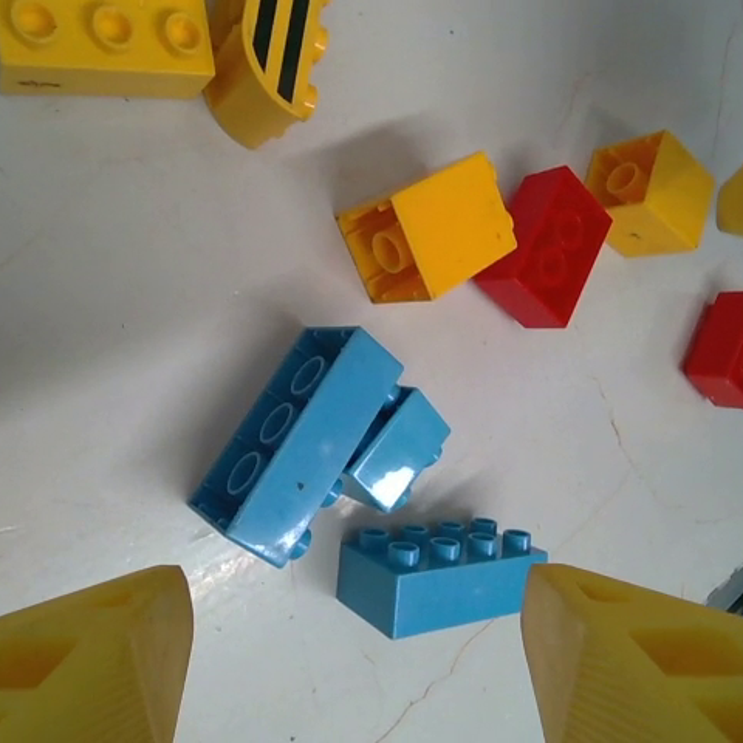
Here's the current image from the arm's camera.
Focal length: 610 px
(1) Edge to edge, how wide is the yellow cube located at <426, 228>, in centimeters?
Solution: Something like 3.2 centimeters.
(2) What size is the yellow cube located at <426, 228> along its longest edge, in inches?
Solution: That's around 1.9 inches.
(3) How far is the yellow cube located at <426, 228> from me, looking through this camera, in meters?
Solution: Roughly 0.171 meters from the viewpoint.
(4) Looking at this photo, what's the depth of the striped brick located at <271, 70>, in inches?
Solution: About 5.7 inches.
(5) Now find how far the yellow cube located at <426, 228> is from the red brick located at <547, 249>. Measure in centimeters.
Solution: Roughly 6.1 centimeters.
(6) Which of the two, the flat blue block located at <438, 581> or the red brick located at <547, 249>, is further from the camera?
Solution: Farther: the red brick
